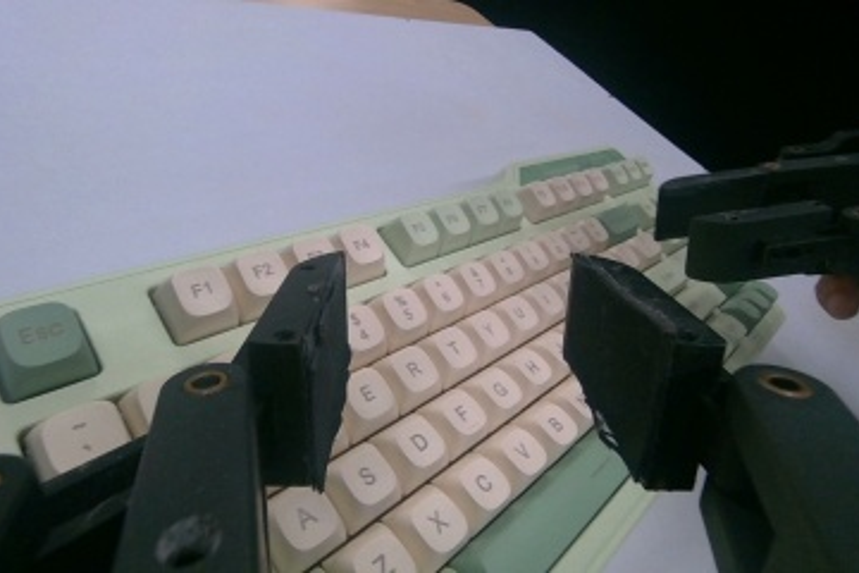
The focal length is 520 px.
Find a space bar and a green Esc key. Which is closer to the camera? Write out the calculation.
Space bar: at (523, 543), depth ~ 13.8 cm
Green Esc key: at (41, 356), depth ~ 11.2 cm
Depths: 11.2 < 13.8
Closer: green Esc key
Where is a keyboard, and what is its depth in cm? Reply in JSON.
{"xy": [478, 483], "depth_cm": 14.1}
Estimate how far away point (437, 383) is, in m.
0.160
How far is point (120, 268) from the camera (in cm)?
18.0
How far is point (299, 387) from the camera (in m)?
0.076
